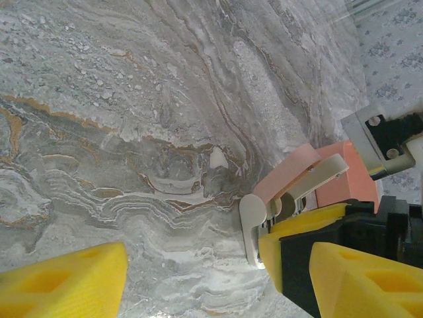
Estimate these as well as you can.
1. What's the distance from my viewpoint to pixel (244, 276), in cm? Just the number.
21.4
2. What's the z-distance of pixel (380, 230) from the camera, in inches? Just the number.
5.1
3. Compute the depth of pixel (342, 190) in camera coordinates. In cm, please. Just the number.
30.8
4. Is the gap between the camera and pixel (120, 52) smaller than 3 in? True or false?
false
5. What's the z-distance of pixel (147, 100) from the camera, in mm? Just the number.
169
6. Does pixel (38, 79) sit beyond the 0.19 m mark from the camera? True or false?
false
